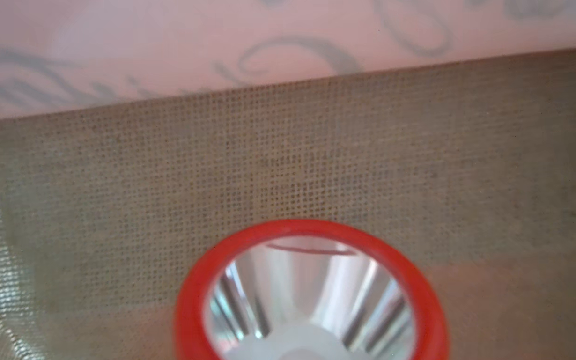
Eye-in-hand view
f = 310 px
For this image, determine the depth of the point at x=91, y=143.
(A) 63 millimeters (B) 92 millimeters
(B)
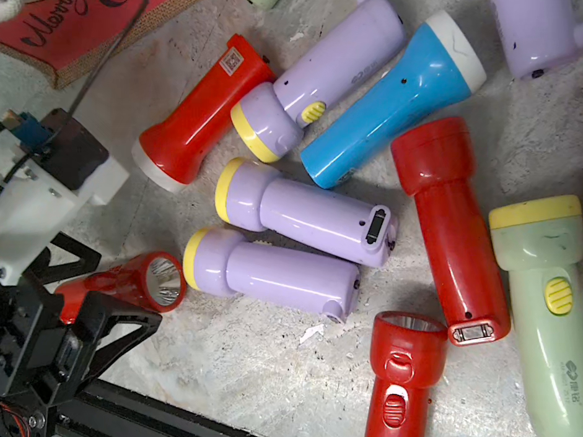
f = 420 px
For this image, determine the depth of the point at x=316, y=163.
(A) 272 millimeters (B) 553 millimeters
(A)
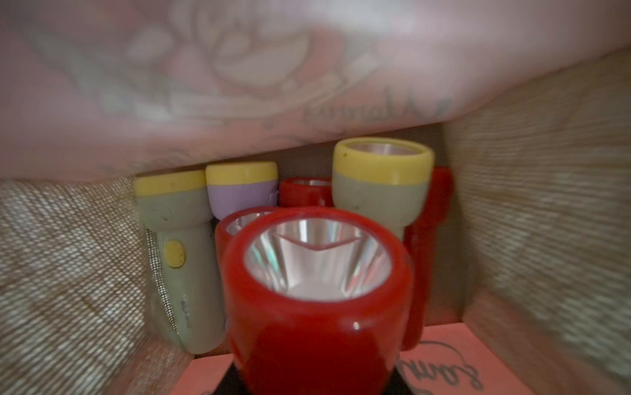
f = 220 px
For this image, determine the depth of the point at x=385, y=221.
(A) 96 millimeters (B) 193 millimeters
(A)
